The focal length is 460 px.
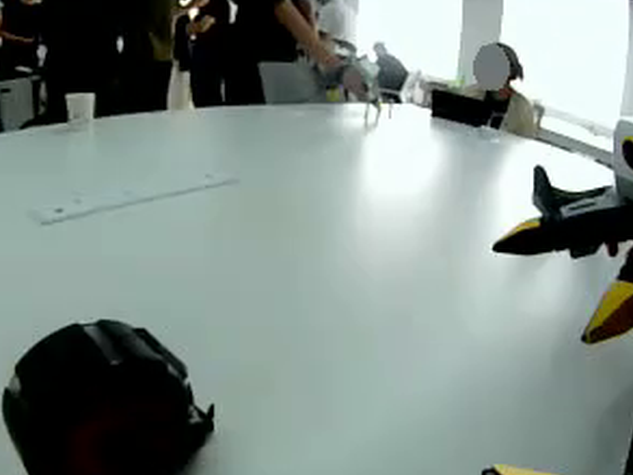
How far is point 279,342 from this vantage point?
334 mm

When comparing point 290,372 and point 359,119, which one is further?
point 359,119

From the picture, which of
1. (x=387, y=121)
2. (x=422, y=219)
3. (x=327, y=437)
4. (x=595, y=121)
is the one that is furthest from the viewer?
(x=595, y=121)

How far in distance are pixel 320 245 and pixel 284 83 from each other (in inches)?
45.50

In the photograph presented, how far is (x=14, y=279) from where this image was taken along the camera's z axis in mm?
347

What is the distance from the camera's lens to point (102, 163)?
0.702 m

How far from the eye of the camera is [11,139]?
838 mm

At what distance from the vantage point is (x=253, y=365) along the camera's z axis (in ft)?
0.996

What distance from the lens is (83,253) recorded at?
0.411 meters

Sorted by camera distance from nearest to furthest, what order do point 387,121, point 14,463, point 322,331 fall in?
point 14,463 → point 322,331 → point 387,121

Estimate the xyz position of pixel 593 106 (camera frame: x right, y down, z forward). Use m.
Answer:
(3.176, -1.468, 4.303)

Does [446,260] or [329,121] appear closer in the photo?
[446,260]

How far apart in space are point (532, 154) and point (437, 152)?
574mm

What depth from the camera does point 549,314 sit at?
0.435 meters

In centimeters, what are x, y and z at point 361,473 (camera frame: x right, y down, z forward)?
(3.0, 13.1, 23.2)

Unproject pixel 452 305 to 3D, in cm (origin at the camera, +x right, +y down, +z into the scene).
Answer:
(13.3, 6.3, 42.3)

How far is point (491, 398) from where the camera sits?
0.995 feet

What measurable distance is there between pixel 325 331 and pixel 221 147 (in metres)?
0.605

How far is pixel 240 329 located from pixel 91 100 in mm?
799

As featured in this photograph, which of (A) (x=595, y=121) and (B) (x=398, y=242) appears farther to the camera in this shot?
(A) (x=595, y=121)

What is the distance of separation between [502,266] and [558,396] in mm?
236

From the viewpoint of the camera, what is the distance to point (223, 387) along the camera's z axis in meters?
0.279

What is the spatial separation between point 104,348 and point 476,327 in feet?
1.071
